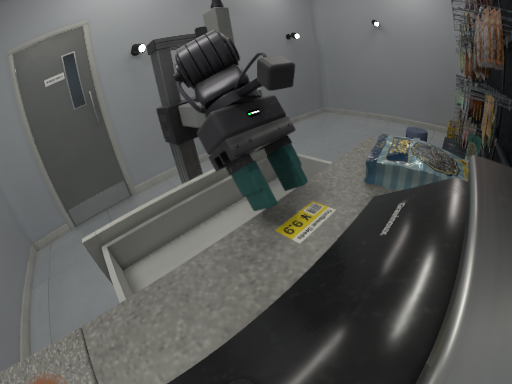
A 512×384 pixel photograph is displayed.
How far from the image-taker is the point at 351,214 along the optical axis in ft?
0.843

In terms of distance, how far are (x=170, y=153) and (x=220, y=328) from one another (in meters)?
2.682

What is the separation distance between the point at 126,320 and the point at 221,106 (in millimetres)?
234

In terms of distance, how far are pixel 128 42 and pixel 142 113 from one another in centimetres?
82.7

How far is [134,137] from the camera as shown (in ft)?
7.307

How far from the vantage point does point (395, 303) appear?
79 millimetres

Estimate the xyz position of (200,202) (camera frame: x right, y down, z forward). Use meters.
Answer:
(-0.126, 0.024, 0.514)

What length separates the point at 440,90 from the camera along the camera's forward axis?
8.280 ft

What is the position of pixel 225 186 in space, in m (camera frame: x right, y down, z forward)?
(-0.073, -0.013, 0.550)

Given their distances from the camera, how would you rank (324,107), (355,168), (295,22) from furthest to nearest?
(324,107)
(295,22)
(355,168)

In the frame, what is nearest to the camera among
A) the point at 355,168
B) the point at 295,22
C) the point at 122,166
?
the point at 355,168

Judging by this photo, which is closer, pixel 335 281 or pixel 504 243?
pixel 504 243

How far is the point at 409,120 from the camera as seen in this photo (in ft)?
10.412

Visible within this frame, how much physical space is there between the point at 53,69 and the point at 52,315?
215.0 cm

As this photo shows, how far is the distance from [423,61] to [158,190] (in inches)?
165.89

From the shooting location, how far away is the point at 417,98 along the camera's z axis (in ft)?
9.499

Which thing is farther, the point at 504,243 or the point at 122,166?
the point at 122,166

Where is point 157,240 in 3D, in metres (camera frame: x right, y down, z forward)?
(-0.214, 0.105, 0.462)

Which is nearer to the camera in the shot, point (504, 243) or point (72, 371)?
point (504, 243)

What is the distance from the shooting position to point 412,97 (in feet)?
9.696

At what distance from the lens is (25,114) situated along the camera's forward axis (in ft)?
4.304

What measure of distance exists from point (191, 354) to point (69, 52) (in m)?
2.645

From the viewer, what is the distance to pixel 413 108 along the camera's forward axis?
303.1 cm
